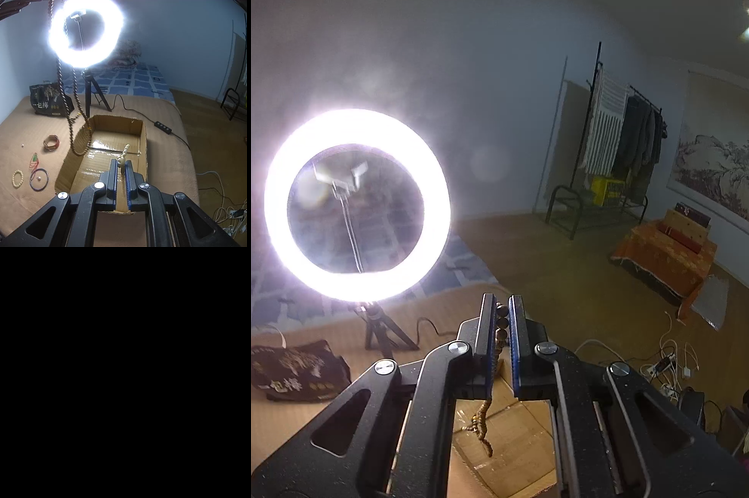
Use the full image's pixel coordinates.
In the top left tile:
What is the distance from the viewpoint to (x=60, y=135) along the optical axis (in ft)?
1.239

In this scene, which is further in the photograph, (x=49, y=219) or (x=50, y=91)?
(x=50, y=91)

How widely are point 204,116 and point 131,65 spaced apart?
98.1 cm

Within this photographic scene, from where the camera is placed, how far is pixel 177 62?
1.350 m

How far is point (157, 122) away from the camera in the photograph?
431 millimetres

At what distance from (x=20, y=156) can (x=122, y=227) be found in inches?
15.86

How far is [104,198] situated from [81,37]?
422 millimetres

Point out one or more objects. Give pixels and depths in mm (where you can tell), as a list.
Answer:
- tripod (89, 95): 414 mm
- blue cord ring (39, 179)
- leather-strap watch (51, 143): 347 mm
- switch (162, 127): 407 mm
- red-and-green cord (34, 160)
- dark snack bag (48, 100): 440 mm

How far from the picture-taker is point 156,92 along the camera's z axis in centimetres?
69.9

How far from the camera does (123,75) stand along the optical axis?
937 millimetres

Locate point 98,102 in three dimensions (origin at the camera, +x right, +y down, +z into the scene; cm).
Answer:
(-11.9, -10.0, 55.1)

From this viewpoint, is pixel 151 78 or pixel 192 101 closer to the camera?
pixel 151 78

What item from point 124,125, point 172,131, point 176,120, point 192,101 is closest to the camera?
point 124,125

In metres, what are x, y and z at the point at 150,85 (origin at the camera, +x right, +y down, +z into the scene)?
(0.196, -0.280, 0.800)

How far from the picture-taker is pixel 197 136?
86.0cm

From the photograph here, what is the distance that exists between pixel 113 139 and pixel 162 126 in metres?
0.182

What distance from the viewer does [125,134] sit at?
1.251 ft

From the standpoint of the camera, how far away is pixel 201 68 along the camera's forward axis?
1303mm
